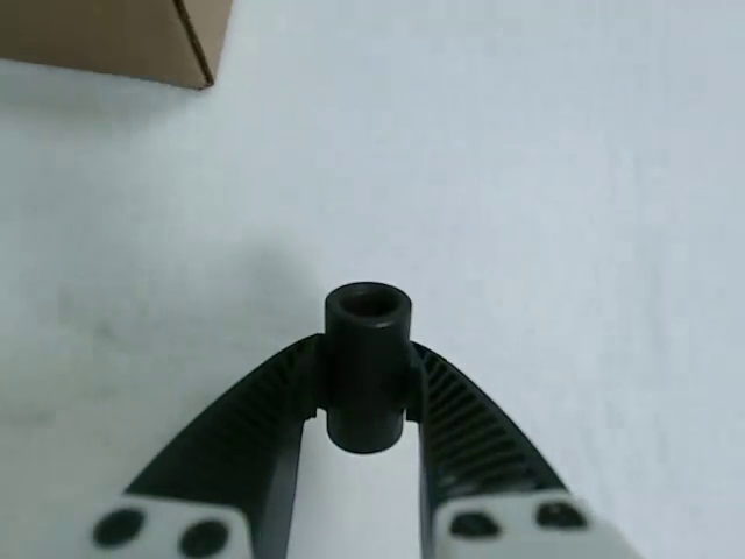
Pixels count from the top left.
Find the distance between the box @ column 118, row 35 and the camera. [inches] 6.6
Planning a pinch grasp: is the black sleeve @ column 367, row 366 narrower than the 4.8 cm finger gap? Yep.
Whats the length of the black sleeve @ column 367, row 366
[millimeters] 43
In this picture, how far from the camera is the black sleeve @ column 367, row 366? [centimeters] 11.9
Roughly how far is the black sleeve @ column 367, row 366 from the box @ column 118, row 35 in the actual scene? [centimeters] 13.7
